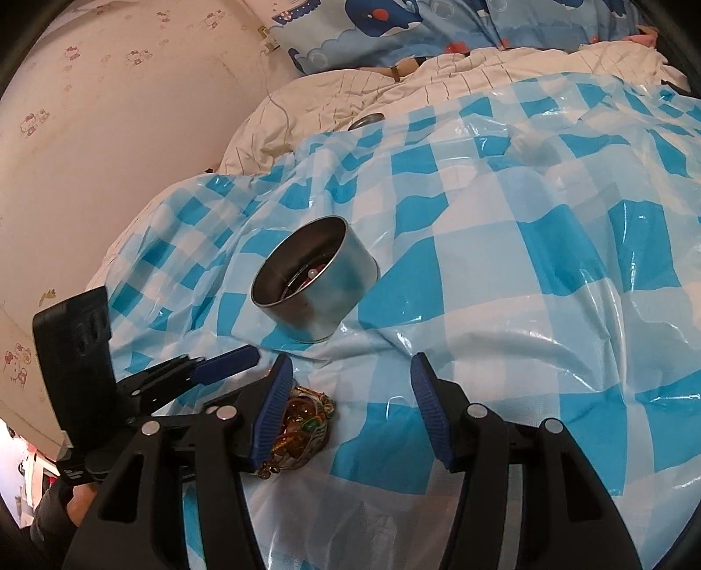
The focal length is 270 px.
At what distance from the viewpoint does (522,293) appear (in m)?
0.120

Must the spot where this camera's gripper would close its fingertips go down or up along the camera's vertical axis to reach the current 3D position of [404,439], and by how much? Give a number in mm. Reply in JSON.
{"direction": "down", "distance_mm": 36}

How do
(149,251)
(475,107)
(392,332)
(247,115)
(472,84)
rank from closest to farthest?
(392,332) → (475,107) → (149,251) → (472,84) → (247,115)

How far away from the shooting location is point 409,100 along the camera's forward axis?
53.7 cm

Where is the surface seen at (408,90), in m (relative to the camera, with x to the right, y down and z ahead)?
(0.156, -0.559, 0.573)

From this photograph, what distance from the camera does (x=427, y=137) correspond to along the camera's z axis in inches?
12.10

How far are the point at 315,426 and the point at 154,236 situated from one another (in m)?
0.454

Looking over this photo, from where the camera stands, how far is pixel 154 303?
36.5 cm

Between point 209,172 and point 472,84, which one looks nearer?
point 472,84

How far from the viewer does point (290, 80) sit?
864 millimetres

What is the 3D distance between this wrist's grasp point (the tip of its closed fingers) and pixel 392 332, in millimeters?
41

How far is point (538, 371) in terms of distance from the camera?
0.104m

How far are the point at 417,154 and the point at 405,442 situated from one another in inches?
12.29

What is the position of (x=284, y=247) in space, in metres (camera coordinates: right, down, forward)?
(-0.064, -0.045, 0.249)

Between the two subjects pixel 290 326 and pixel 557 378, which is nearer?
pixel 557 378

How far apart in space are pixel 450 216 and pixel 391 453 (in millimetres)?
152

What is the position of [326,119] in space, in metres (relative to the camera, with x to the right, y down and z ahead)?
(-0.080, -0.539, 0.702)

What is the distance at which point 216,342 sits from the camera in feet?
0.963

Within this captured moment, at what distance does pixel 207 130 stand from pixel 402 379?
43.98 inches

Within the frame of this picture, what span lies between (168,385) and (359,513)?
16.1 cm

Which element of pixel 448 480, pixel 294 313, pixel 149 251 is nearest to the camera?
pixel 448 480

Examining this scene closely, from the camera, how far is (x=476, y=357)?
0.422 ft

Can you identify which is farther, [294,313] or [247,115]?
[247,115]

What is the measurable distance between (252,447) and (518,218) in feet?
0.588

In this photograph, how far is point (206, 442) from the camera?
0.190 ft

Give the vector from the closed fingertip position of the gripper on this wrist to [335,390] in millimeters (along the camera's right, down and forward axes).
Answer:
(-12, 28, 43)

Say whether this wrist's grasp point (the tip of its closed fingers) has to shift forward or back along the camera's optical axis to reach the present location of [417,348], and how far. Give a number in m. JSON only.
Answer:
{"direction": "forward", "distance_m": 0.021}
